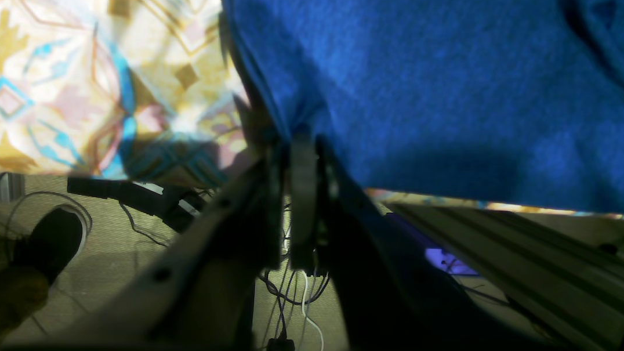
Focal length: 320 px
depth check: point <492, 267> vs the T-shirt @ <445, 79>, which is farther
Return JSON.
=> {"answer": "point <492, 267>"}
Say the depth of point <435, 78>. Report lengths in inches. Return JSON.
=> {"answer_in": 5.8}
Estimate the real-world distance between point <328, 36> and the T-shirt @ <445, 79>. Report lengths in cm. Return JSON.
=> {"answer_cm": 5.8}
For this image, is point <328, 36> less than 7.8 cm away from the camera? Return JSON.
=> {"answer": false}
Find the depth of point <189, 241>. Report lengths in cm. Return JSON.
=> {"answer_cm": 7.2}
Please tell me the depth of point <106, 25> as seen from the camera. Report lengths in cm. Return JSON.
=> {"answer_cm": 11.3}
